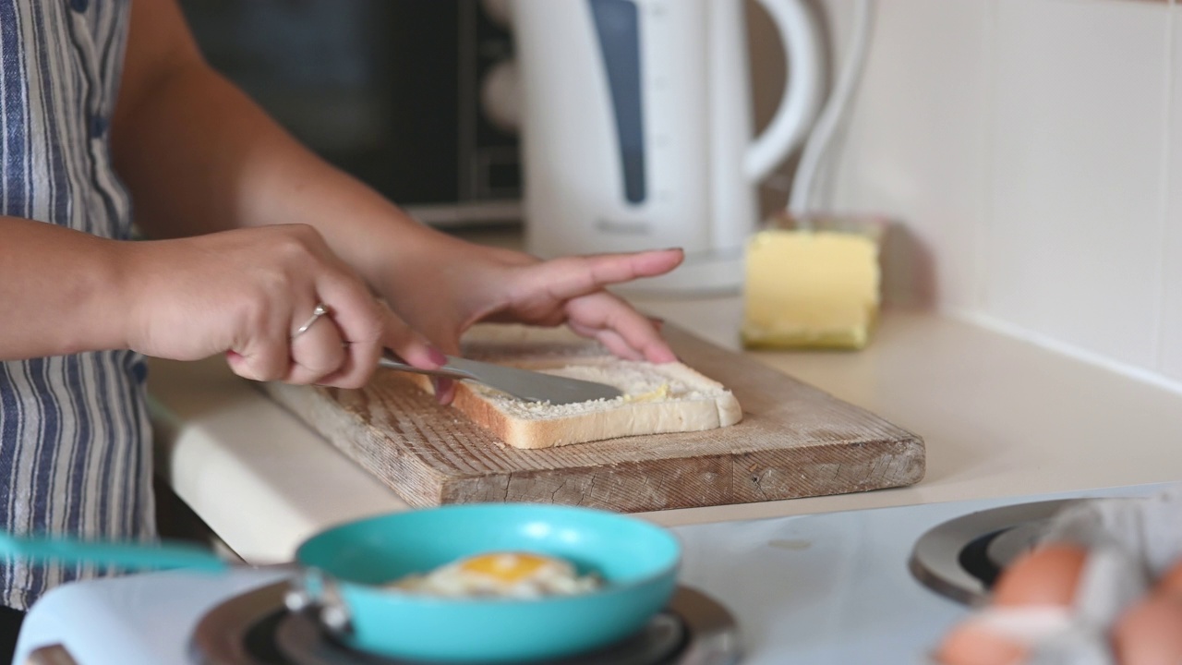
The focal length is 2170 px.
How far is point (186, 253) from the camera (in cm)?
87.2
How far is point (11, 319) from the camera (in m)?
0.863
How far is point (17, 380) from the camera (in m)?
0.957
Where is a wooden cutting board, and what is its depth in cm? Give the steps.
Position in the image: (620, 467)
Endpoints: (265, 387), (922, 449)
Apparent size = sqrt((922 - 265)^2 + (449 - 387)^2) = 660 px
Actual size ≈ 27.1 cm
Distance from the camera = focal length * actual size / apparent size = 2170 * 27.1 / 660 = 89.1 cm
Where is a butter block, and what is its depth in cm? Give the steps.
Position in the image: (810, 289)
Endpoints: (743, 298), (879, 278)
Apparent size = sqrt((879 - 743)^2 + (298 - 278)^2) = 137 px
Actual size ≈ 7.4 cm
Distance from the camera = focal length * actual size / apparent size = 2170 * 7.4 / 137 = 117.2 cm
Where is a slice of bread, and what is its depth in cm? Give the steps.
Position in the image: (594, 417)
Endpoints: (418, 378), (740, 408)
Apparent size = sqrt((740 - 418)^2 + (408 - 378)^2) = 323 px
Actual size ≈ 13.8 cm
Distance from the camera = focal length * actual size / apparent size = 2170 * 13.8 / 323 = 92.7 cm
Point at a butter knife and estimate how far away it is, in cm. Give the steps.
Position in the image: (515, 381)
Endpoints: (379, 360), (621, 392)
Apparent size = sqrt((621 - 379)^2 + (392 - 360)^2) = 244 px
Actual size ≈ 10.6 cm
Distance from the camera = focal length * actual size / apparent size = 2170 * 10.6 / 244 = 94.3 cm
